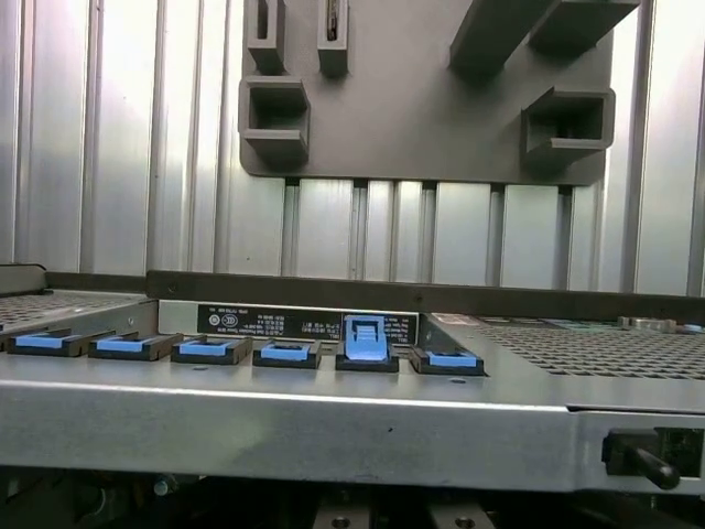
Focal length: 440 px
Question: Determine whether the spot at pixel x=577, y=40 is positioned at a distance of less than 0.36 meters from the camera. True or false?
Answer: True

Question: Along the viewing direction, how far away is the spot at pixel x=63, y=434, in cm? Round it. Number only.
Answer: 8

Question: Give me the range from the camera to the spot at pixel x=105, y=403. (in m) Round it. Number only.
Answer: 0.08

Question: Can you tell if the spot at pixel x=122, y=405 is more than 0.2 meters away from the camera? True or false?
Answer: False

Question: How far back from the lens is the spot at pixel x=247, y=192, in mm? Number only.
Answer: 253

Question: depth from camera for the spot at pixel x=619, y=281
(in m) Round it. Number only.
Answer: 0.25

